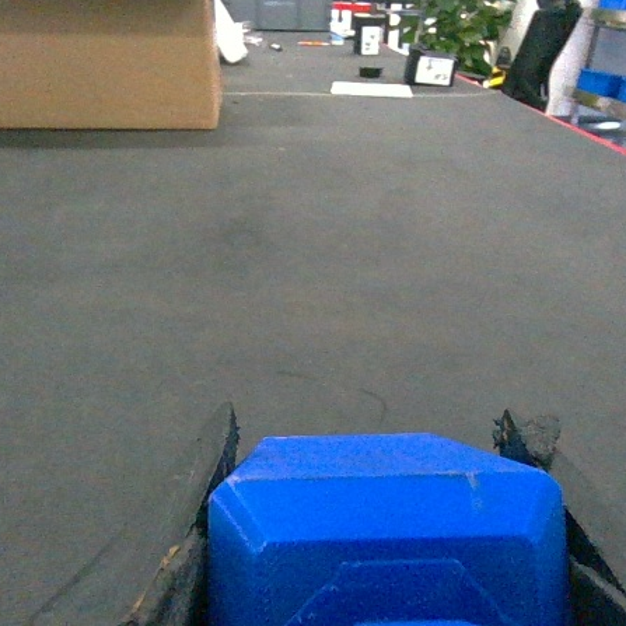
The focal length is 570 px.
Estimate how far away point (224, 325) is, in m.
0.52
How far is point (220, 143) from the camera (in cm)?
103.7
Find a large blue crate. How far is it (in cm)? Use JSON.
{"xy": [334, 531], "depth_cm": 6.3}
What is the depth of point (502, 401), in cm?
44.4
